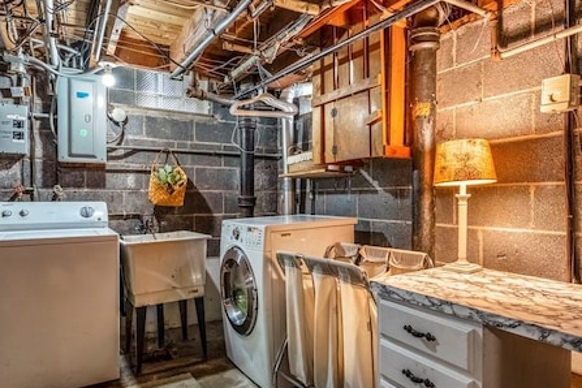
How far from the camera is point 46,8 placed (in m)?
2.10

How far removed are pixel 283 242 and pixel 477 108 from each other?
1361 mm

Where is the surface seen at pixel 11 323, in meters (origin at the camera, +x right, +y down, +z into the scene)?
(-1.69, 0.79, 2.43)

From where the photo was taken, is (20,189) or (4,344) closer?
(4,344)

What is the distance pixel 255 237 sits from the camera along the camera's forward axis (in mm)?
2504

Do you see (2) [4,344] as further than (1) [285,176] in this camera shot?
No

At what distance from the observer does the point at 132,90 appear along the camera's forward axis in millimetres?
3597

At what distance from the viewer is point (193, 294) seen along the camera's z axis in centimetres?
303

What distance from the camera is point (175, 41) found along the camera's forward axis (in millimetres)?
3322

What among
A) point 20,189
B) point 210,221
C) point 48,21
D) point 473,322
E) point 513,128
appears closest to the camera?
point 473,322

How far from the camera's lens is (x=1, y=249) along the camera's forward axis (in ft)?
7.91

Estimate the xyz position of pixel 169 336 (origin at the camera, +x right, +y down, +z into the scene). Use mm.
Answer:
(-1077, 1283, 3501)

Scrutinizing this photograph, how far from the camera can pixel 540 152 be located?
5.75 ft

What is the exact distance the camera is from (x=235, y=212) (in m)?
3.96

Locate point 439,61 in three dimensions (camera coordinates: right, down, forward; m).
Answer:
(0.88, -0.77, 2.28)

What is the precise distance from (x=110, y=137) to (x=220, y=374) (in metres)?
2.19

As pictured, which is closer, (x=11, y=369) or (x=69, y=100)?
(x=11, y=369)

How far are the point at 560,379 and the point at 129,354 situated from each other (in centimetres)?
293

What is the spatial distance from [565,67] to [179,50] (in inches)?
105

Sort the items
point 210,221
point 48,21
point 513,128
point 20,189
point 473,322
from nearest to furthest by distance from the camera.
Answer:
1. point 473,322
2. point 513,128
3. point 48,21
4. point 20,189
5. point 210,221

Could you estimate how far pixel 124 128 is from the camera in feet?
11.6

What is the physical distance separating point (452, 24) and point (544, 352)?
1.74 metres

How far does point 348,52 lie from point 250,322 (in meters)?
1.91
